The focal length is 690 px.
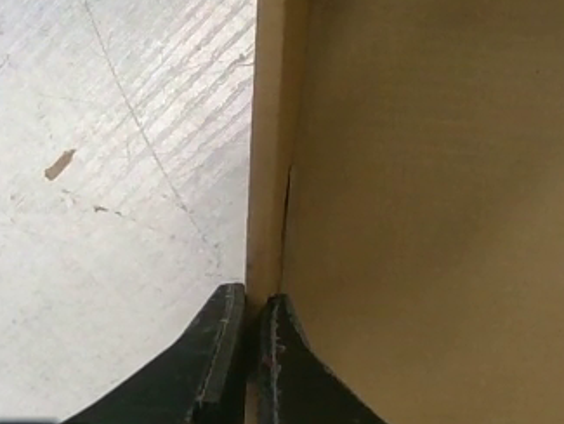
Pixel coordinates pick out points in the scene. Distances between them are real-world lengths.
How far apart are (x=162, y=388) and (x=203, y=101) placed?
11.4cm

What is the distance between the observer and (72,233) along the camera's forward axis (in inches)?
8.08

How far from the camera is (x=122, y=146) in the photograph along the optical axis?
19.6 cm

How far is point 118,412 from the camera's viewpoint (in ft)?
0.265

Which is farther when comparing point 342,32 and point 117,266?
point 117,266

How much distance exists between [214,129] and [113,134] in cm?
2.9

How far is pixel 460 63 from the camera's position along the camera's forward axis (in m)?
0.181

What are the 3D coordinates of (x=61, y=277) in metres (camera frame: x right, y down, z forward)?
(-0.068, 0.020, 0.210)

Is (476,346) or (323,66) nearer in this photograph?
(323,66)

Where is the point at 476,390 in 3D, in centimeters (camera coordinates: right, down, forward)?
(5.9, 5.5, 20.8)

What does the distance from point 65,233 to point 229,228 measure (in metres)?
0.051

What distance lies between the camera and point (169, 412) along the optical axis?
8.1 cm

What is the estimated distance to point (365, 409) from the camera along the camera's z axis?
8.4 cm

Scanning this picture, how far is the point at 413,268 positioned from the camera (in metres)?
0.198

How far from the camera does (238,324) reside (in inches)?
4.70

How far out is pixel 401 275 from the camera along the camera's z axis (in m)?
0.199

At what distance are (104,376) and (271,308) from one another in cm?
11.1

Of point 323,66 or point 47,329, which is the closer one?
point 323,66

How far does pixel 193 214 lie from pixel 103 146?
0.106ft

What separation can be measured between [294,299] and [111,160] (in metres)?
0.067

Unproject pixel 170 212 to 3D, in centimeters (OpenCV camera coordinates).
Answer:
(-3.3, 0.0, 20.0)
